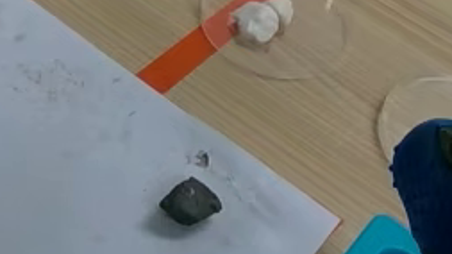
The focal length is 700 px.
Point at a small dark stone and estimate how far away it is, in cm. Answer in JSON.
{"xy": [192, 203], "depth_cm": 32.0}
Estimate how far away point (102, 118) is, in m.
0.36
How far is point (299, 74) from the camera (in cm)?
40.3
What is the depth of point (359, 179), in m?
0.36
